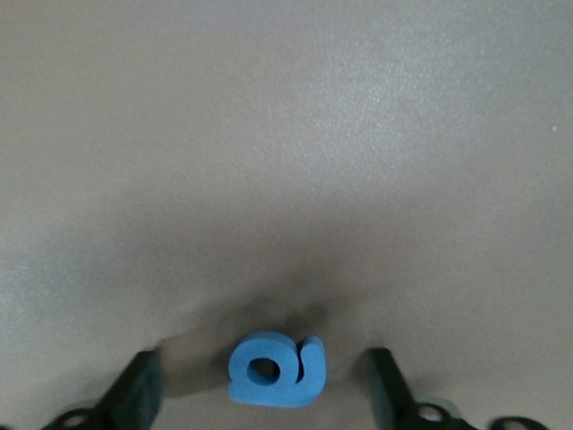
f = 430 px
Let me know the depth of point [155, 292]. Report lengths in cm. approx. 14.9 cm
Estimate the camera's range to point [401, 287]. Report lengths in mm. approx. 144 mm
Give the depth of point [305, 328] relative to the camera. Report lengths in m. approx. 0.148 m
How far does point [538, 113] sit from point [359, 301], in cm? approx. 8.6 cm
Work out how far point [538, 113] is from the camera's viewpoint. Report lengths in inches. approx. 5.4 in
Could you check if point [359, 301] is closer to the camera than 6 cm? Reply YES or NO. NO
